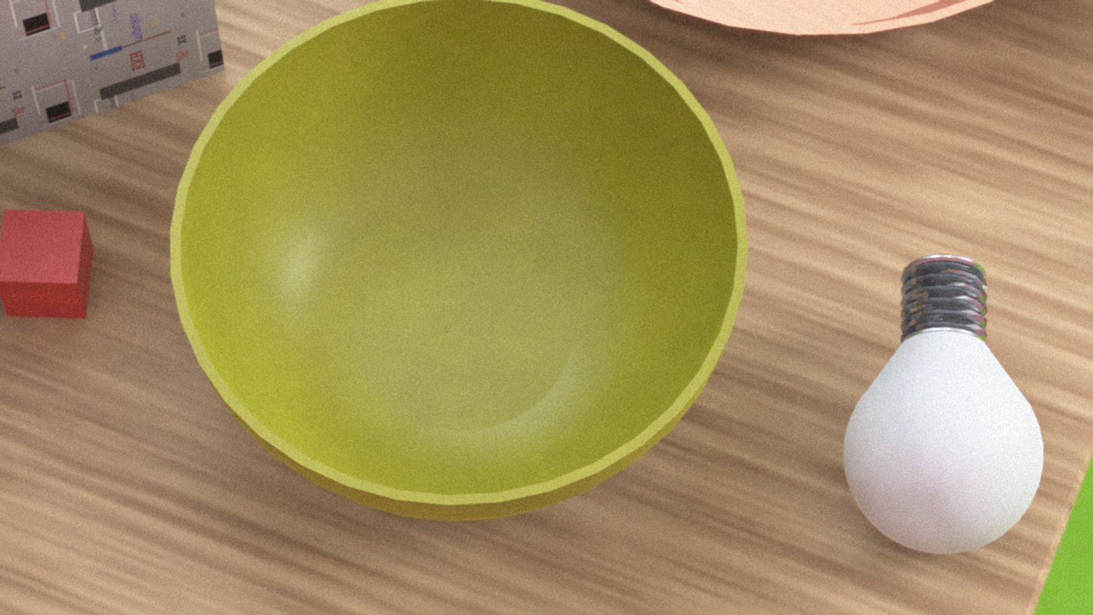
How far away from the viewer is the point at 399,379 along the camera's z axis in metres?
1.044

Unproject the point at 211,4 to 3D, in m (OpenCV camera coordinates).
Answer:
(-0.103, -0.093, 1.058)

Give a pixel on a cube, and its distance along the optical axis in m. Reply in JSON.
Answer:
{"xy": [45, 264], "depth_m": 1.038}

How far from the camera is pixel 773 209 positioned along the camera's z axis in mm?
1075

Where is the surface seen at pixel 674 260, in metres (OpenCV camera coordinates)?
(0.039, -0.014, 1.039)

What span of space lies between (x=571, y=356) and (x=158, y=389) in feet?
0.411

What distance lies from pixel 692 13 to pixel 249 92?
0.455ft

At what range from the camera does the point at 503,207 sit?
1068 millimetres

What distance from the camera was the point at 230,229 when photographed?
3.385ft

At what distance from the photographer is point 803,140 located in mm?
1086

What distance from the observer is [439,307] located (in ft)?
3.461

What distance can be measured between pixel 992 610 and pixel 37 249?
1.000 ft

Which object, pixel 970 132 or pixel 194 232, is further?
pixel 970 132

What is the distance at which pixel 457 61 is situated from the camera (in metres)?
1.052

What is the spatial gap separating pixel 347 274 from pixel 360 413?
0.155 ft

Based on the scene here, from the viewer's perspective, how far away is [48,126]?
42.65 inches
